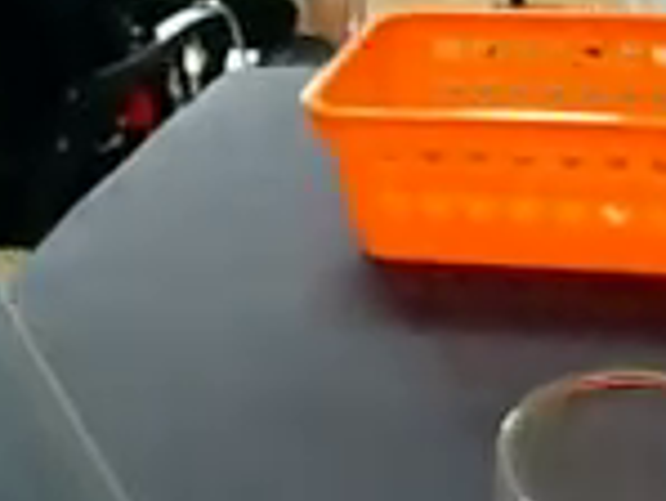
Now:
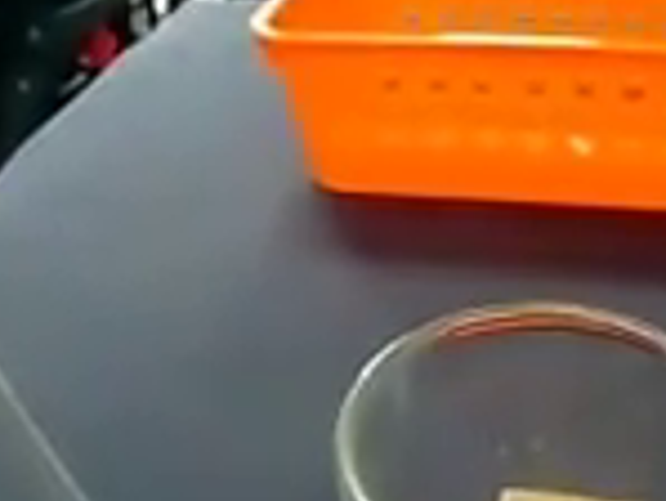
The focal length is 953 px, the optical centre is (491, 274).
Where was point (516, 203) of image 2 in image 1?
[552, 269]
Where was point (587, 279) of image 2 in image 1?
[620, 341]
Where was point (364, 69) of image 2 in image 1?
[409, 142]
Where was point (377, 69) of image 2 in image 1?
[422, 142]
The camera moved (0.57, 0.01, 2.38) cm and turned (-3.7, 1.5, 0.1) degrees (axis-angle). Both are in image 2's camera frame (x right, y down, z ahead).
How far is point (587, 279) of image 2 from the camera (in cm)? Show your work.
In image 1: (620, 341)
Lens distortion: small
Corrected for the turn = (620, 341) rotated by (3.7, -1.5, -0.1) degrees = (594, 279)
Parallax in x = 594 - 587 = 7 px, too small to triangulate
Estimated depth ≈ 40.2 cm
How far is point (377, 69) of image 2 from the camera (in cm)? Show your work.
In image 1: (422, 142)
Lens distortion: small
Corrected for the turn = (422, 142) rotated by (3.7, -1.5, -0.1) degrees = (396, 78)
Parallax in x = 396 - 377 = 19 px
Pixels from centre = 396 - 491 = -95 px
Depth = (focal length × move right - pixels from centre × move ahead) / parallax = (953 × 0.57 - (-95) × 2.38) / 19 = (543.21 - (-226.1)) / 19 = 769.31 / 19 = 40.5 cm
